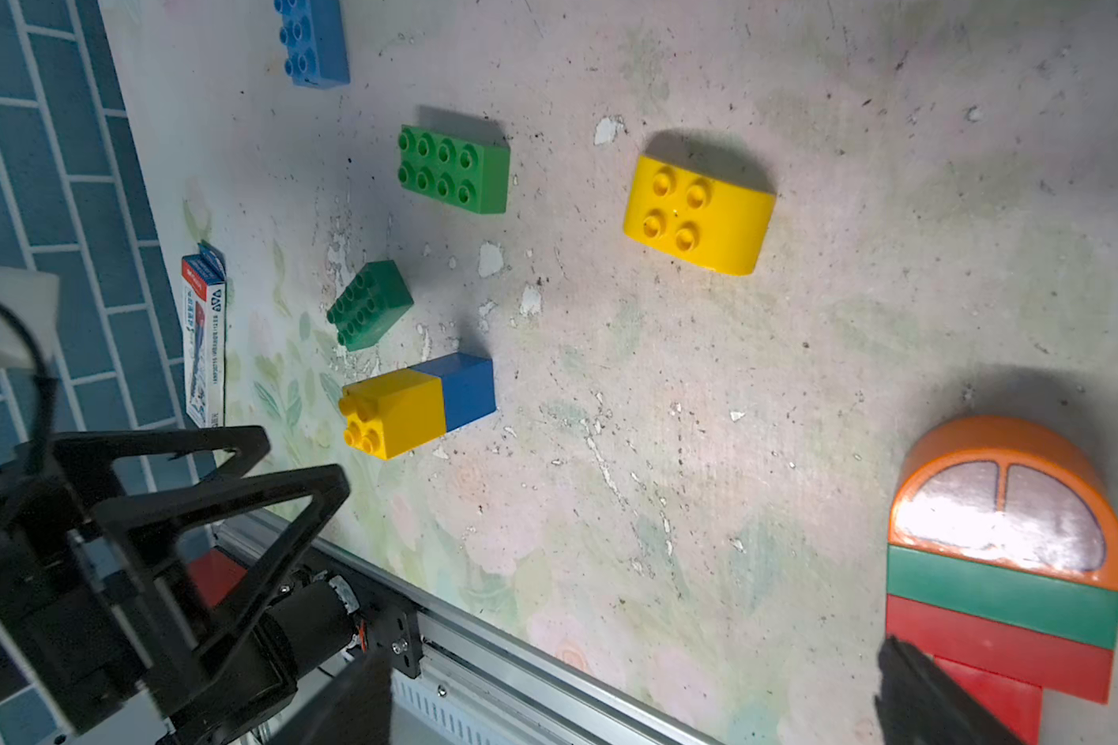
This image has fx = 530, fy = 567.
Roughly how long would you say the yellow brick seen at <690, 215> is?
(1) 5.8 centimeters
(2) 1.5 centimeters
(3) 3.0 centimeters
1
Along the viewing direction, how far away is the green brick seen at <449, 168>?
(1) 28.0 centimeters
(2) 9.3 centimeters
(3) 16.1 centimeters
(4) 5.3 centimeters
1
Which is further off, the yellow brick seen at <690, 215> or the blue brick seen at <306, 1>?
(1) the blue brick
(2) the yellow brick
1
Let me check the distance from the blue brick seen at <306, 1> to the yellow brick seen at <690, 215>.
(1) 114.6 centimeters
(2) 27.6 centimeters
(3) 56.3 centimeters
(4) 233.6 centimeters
2
